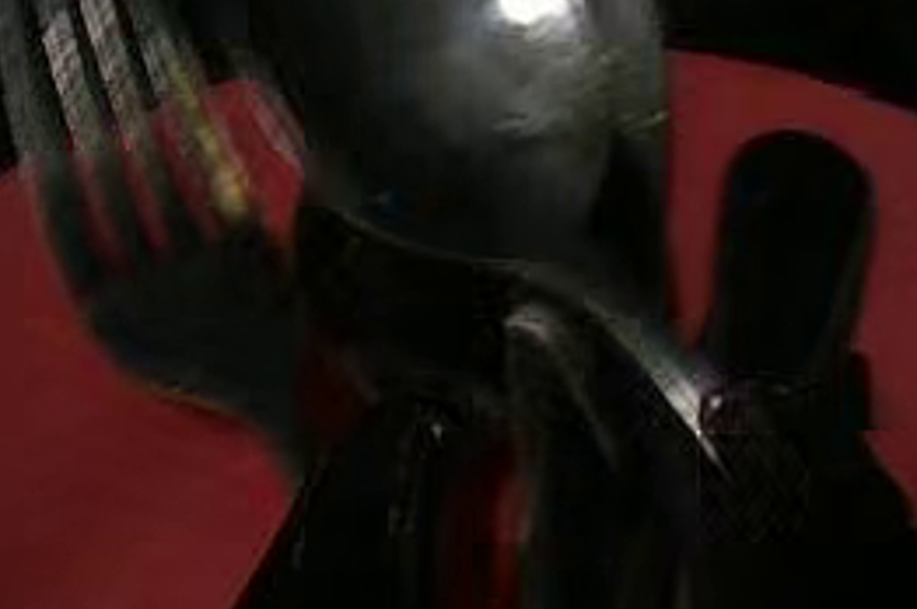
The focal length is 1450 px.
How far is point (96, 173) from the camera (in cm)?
15.9
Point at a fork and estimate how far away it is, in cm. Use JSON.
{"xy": [173, 264], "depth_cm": 15.3}
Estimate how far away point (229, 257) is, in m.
0.15
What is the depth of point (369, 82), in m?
0.14
